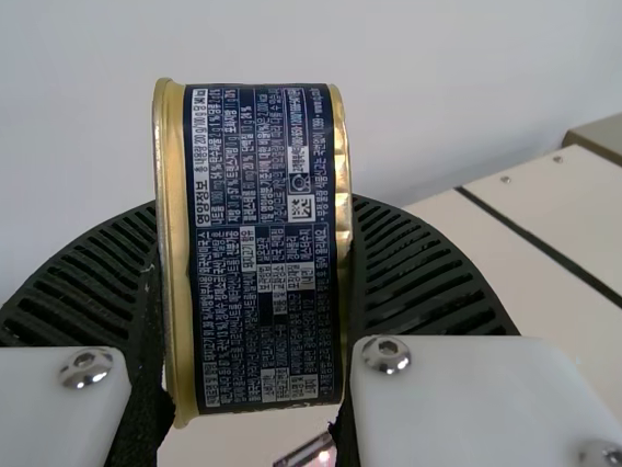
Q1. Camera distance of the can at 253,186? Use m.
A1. It's roughly 0.102 meters from the lens.

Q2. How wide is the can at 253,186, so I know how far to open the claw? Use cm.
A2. The can at 253,186: about 4.6 centimeters.

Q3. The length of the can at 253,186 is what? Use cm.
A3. Looks like 8.0 centimeters.

